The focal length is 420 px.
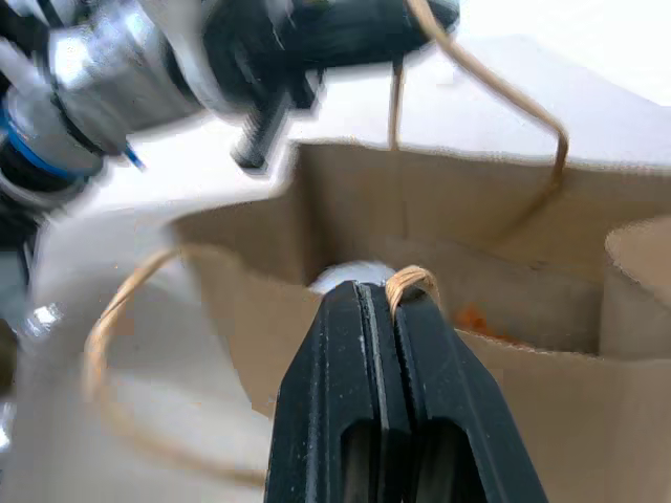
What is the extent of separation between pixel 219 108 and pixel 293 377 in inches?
6.10

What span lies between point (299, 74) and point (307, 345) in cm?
13.8

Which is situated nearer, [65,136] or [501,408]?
[501,408]

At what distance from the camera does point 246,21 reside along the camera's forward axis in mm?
159

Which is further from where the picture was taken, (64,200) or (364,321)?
(64,200)

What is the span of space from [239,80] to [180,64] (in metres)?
0.026

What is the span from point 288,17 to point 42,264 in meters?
0.302

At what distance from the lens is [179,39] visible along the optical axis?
162 mm

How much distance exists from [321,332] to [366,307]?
10mm

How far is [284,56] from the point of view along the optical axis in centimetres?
16.7

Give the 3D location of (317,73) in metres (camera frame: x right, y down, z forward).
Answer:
(-0.006, -0.076, 0.176)

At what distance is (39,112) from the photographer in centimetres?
22.8

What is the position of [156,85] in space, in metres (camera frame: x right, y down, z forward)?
(-0.089, -0.085, 0.209)

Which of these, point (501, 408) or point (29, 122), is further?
point (29, 122)

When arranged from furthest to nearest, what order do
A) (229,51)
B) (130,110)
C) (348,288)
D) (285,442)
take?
(130,110), (229,51), (348,288), (285,442)

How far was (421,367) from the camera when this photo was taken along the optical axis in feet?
0.205

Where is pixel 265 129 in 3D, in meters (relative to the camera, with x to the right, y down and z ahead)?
(-0.026, -0.050, 0.168)

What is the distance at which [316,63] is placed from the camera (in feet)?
0.560

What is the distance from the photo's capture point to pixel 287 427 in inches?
2.27

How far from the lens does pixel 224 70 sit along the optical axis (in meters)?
0.168

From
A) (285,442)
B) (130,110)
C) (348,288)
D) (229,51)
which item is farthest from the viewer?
(130,110)

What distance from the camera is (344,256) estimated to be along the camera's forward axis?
28.0 cm
